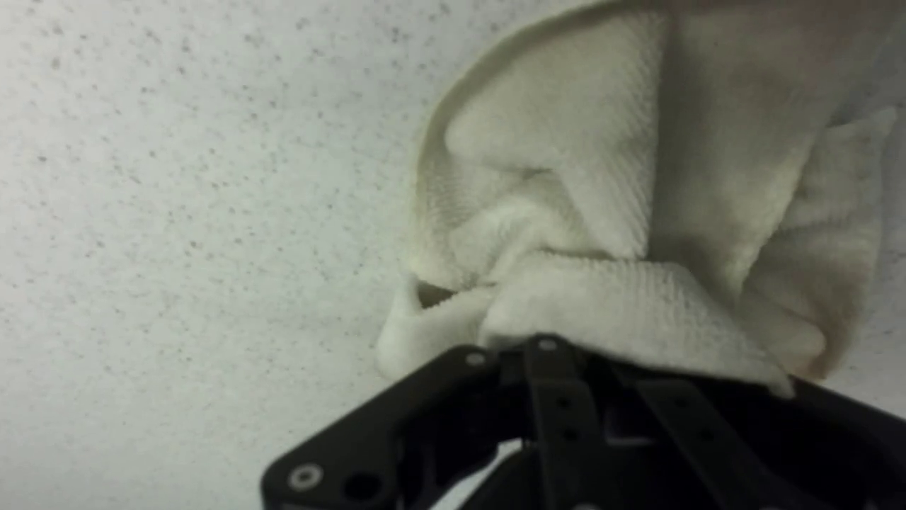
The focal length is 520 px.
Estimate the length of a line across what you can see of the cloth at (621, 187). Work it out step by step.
Actual size ≈ 13.6 cm
Opposite edges: (416, 178), (878, 199)
Size in the image = √((878 − 416)² + (199 − 178)²) = 462 px
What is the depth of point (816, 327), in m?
0.174
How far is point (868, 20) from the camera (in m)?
0.125
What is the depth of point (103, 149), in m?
0.167
